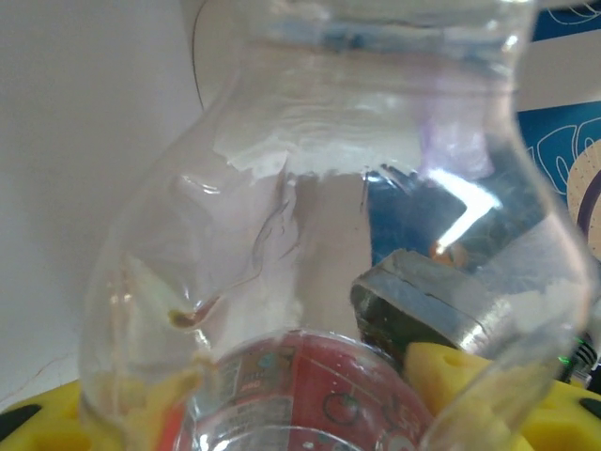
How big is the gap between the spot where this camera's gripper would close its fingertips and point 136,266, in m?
0.228

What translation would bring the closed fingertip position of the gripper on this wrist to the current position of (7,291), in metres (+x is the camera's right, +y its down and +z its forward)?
(-0.168, 0.003, 0.113)

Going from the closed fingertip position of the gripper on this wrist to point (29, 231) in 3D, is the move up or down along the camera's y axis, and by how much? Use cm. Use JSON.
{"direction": "up", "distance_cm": 3.1}

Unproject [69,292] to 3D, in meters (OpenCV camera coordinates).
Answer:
(-0.154, 0.045, 0.242)

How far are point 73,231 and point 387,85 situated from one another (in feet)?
1.028

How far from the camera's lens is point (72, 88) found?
0.831 ft

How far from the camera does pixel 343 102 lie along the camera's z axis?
0.368 metres

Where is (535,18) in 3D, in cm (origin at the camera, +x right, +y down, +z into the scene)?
(38.8, -34.1, 60.4)

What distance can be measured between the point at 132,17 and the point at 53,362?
27.5 cm

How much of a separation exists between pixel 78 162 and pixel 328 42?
0.252m

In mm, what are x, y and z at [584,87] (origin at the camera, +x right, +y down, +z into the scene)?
(451, -218, 582)

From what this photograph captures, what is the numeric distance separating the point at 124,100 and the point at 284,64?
0.161 m

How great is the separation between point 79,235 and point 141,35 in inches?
7.33

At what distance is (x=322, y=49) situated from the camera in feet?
1.200

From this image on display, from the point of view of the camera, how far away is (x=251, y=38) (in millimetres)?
383

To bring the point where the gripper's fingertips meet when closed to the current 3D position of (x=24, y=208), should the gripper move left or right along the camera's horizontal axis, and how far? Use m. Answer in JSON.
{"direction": "left", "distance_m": 0.167}

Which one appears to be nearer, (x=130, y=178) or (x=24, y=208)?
(x=24, y=208)

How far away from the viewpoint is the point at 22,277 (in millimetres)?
214

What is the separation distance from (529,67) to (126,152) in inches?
25.18

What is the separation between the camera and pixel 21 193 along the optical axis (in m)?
0.217

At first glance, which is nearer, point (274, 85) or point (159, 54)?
point (159, 54)

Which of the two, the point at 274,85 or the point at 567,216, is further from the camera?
the point at 567,216

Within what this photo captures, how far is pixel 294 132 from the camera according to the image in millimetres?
363

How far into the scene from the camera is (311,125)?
364 mm

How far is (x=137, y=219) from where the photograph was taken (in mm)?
300

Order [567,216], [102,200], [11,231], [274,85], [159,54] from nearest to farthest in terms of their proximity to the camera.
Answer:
[11,231] < [102,200] < [159,54] < [274,85] < [567,216]

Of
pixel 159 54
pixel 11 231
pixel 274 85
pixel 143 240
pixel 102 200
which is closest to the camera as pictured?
pixel 11 231
